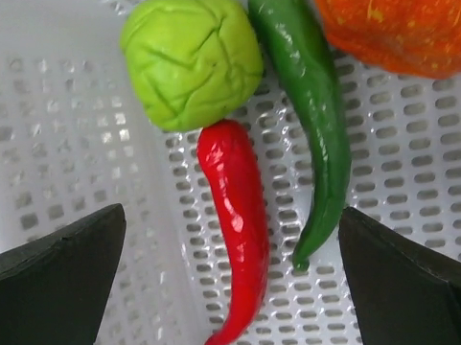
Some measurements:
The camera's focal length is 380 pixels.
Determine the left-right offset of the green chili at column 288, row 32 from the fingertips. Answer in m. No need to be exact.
It comes to 0.03 meters to the right.

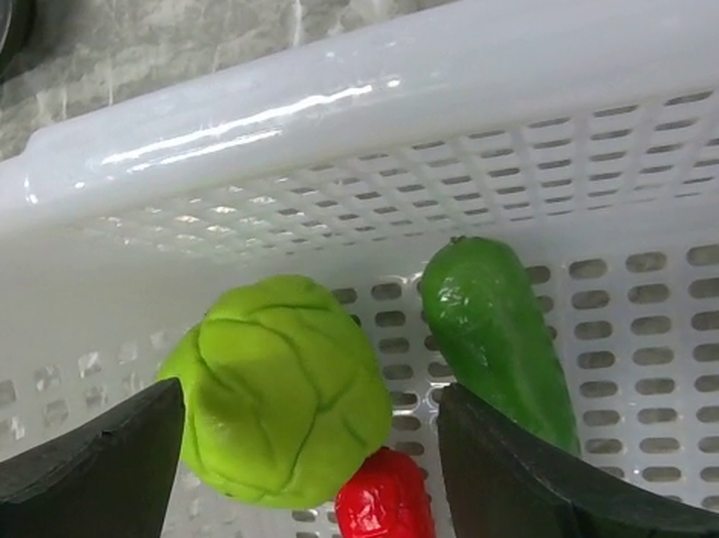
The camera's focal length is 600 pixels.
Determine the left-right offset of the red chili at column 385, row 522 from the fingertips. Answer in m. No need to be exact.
It comes to 0.02 meters to the right.

